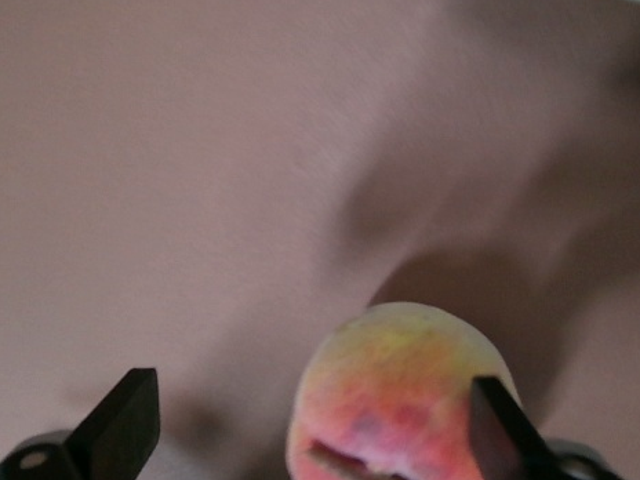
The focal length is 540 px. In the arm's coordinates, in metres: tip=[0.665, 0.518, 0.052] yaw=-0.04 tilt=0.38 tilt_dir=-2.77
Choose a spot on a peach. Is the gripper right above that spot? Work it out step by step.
Peach: pixel (377, 437)
Going straight down, the gripper lands at: (320, 382)
Error right in the picture ≈ 0.021 m
Error up in the picture ≈ -0.006 m
Picture right, in the arm's axes = (cos(yaw), sin(yaw)) = (cos(-0.04), sin(-0.04)) = (0.999, -0.040)
Picture up, in the arm's axes = (-sin(yaw), cos(yaw)) = (0.040, 0.999)
Move = error right · picture right + error up · picture up = 0.021 · (0.999, -0.040) + (-0.006) · (0.040, 0.999) = (0.021, -0.007) m
Goal = tip + move = (0.665, 0.518) + (0.021, -0.007) = (0.686, 0.511) m
Distance to move = √(0.021² + (-0.007)²) = 0.022 m
Lined up (within 0.02 m)? 0.022 ≥ 0.02, so no
